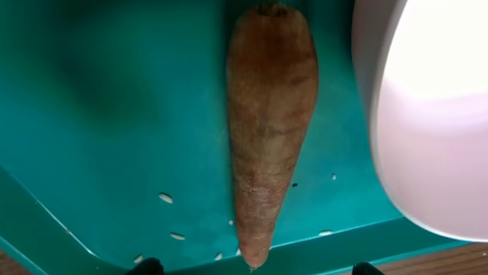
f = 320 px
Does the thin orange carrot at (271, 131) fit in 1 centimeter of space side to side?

no

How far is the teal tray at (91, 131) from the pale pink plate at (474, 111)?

14.2 centimeters

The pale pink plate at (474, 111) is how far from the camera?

11.9 centimeters

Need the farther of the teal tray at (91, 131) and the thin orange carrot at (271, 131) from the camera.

the teal tray

